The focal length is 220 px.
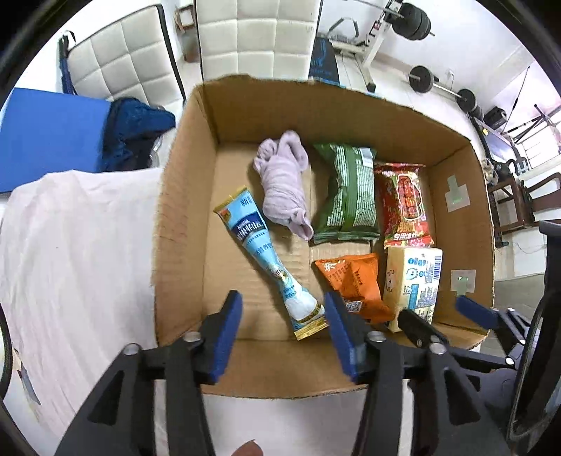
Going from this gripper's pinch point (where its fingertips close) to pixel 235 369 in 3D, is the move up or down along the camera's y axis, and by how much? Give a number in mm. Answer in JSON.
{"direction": "down", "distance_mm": 68}

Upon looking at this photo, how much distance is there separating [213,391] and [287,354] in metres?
0.088

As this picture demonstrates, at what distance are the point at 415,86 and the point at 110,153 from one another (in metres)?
2.156

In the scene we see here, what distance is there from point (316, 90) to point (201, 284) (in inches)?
8.67

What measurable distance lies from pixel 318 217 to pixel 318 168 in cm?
6.6

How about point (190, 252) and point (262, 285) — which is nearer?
point (190, 252)

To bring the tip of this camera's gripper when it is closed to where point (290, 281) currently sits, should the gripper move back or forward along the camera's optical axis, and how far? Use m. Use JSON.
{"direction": "forward", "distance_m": 0.064}

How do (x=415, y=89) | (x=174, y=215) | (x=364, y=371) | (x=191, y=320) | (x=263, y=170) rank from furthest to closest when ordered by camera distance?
(x=415, y=89)
(x=263, y=170)
(x=191, y=320)
(x=174, y=215)
(x=364, y=371)

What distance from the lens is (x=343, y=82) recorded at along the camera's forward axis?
1187 mm

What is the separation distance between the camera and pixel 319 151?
0.229 meters

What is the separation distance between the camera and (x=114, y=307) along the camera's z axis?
0.646 ft

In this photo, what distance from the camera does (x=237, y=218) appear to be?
214 mm

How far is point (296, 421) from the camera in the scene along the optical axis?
0.661 feet

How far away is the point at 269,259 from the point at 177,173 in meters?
0.111

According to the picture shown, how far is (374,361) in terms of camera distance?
6.7cm

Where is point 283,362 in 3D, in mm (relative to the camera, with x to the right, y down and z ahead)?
(0, 105, 159)

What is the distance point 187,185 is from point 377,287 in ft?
0.623

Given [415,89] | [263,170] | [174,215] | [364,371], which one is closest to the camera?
[364,371]

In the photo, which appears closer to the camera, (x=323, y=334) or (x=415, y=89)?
(x=323, y=334)

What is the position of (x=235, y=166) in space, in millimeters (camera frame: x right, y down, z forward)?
(-56, -84, 240)

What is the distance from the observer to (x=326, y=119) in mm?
197

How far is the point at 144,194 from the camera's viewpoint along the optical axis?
0.223m

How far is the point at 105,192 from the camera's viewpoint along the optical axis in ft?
0.707

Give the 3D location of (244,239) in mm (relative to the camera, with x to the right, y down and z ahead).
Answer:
(-38, 1, 209)

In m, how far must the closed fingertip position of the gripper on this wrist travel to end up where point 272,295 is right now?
0.096

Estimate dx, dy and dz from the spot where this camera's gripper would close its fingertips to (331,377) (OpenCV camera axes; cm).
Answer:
(3.6, 6.8, 0.0)
